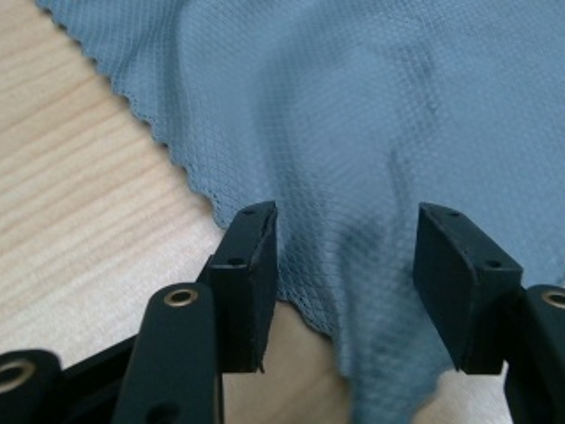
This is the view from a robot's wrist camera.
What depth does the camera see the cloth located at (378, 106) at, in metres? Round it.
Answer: 0.14m
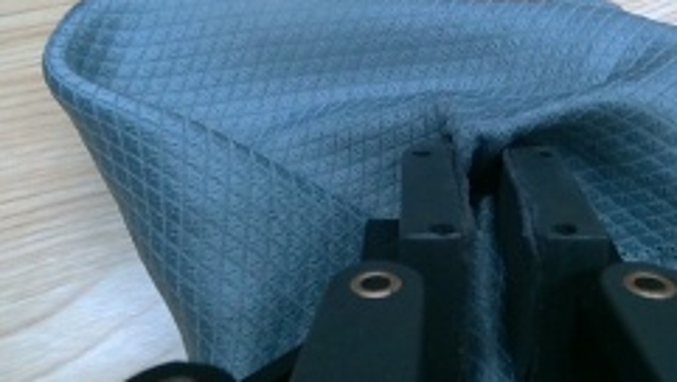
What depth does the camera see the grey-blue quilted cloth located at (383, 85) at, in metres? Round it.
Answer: 0.12m
